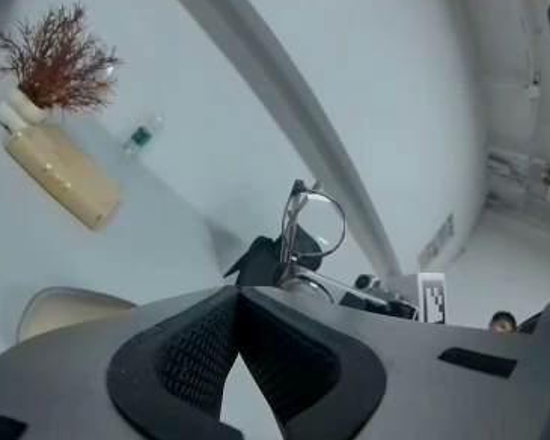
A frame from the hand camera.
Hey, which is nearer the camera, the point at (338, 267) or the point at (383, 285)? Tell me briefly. The point at (383, 285).
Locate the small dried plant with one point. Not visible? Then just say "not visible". (58, 62)
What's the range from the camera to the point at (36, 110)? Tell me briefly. 24.0 centimetres, roughly.
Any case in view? Yep
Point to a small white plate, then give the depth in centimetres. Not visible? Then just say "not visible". not visible
